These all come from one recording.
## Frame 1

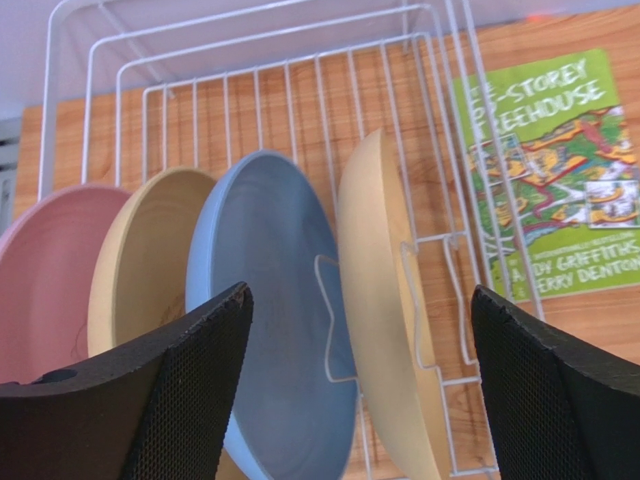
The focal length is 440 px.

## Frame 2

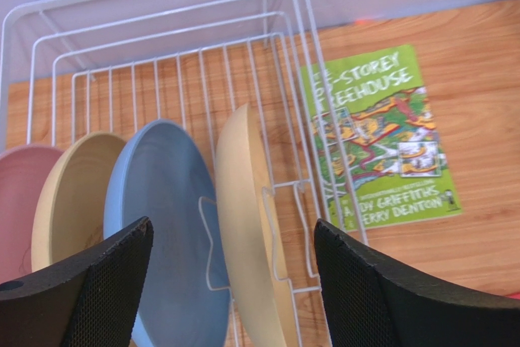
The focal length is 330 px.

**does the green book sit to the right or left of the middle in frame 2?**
right

